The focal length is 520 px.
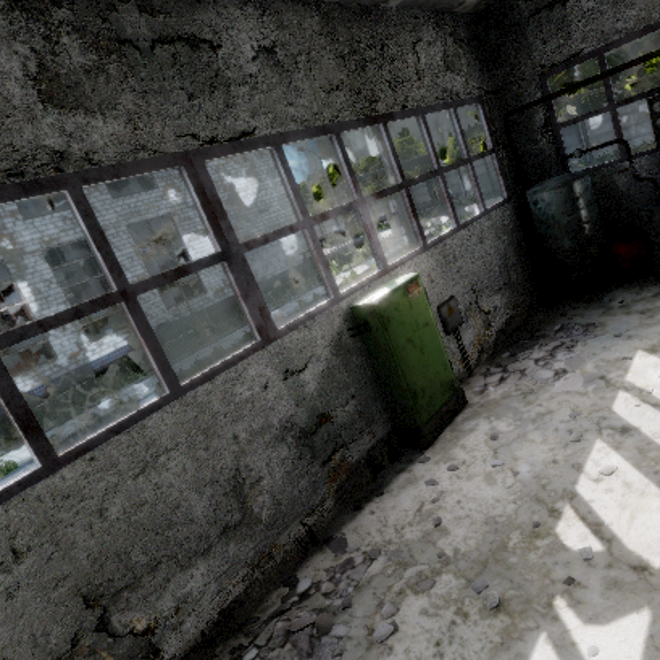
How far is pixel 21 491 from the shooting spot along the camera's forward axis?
192 inches

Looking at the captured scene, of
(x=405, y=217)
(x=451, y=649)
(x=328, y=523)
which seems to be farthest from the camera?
(x=405, y=217)

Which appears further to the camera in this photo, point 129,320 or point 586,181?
point 586,181

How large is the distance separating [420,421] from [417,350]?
1.10 meters

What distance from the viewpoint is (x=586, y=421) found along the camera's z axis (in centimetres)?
682

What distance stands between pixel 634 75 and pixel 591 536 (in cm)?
4578

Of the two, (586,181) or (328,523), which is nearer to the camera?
(328,523)

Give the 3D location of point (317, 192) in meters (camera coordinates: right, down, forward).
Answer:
(-1.17, -16.83, 63.69)

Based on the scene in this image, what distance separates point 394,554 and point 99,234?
4728 mm

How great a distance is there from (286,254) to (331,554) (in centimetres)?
3249

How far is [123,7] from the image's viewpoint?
590 cm

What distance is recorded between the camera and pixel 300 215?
739 cm

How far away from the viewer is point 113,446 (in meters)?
5.37

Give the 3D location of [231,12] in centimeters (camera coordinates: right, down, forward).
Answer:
(-123, -413, 687)

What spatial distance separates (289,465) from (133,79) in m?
4.80

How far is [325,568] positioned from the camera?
6326 millimetres

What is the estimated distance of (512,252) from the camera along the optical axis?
38.3ft

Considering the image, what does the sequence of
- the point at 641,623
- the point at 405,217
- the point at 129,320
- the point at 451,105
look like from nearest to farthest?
the point at 641,623, the point at 129,320, the point at 451,105, the point at 405,217

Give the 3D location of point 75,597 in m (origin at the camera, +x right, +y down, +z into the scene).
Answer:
(-2.24, 2.40, 5.02)

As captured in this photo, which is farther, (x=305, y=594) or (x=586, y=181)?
(x=586, y=181)

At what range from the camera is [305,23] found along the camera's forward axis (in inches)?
306

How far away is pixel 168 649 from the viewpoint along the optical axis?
552 centimetres

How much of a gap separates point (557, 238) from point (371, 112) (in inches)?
212
